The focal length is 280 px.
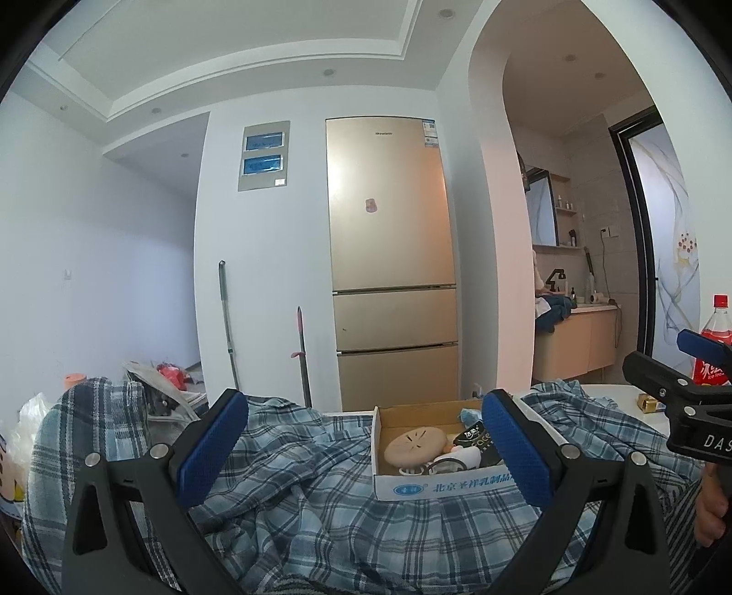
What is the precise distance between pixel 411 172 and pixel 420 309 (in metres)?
0.599

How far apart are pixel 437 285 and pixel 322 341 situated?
0.795 metres

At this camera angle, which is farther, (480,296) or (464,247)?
(464,247)

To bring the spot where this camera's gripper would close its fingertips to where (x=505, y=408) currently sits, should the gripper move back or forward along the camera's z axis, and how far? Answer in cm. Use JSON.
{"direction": "back", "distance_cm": 4.1}

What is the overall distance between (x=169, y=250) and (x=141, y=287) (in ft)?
2.134

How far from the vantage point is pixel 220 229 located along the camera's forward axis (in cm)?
155.7

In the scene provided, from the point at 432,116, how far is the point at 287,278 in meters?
1.507

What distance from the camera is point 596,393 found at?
427 mm

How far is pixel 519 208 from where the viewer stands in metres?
1.236

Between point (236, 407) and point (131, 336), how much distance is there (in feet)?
10.400

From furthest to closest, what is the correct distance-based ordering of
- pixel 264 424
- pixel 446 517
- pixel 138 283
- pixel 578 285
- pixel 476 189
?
pixel 138 283
pixel 578 285
pixel 476 189
pixel 264 424
pixel 446 517

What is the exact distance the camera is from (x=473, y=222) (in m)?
1.449

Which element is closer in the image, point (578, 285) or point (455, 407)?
point (455, 407)

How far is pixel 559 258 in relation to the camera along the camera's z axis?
1.701 m

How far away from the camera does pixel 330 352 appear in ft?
5.417

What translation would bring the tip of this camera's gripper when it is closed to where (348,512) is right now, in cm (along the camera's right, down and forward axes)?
(-1.7, 17.1, 10.0)

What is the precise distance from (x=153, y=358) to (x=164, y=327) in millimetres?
399

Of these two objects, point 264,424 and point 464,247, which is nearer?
point 264,424

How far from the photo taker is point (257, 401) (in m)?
0.463

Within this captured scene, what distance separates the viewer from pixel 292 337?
163.1cm

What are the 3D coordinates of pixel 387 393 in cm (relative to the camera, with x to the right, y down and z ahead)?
(9.1, 35.9, 116.0)

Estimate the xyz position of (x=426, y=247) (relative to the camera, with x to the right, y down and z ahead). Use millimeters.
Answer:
(254, -255, 1141)

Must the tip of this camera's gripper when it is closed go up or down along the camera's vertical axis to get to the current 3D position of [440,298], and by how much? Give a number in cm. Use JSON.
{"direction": "up", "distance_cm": 7.8}

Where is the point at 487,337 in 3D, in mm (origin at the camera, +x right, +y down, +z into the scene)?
(643, 151, 1389)

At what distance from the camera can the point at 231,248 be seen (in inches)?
61.88

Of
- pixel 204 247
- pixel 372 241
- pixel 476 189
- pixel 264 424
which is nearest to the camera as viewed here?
pixel 264 424

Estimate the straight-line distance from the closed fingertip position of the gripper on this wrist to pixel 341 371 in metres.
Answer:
1.046
